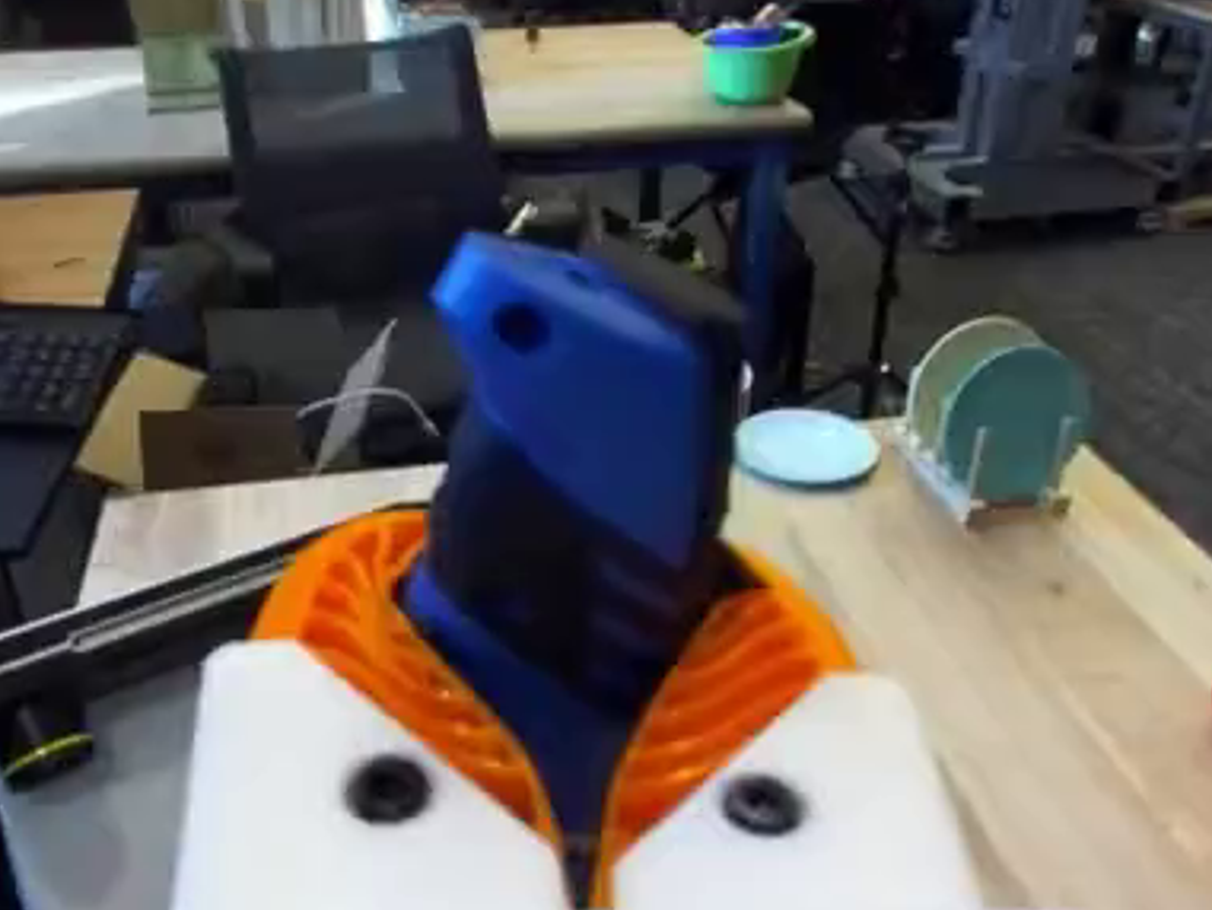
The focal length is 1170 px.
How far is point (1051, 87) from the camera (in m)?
3.54
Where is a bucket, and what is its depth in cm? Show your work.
Position in the image: (752, 71)
Edge pixels: (707, 69), (796, 61)
Apparent size = √((796 - 707)² + (69 - 61)²) = 89 px
True size ≈ 15.7 cm
Distance = focal length · true size / apparent size = 1170 · 15.7 / 89 = 206.4 cm
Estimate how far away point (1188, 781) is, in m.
0.63
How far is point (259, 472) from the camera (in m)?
1.11
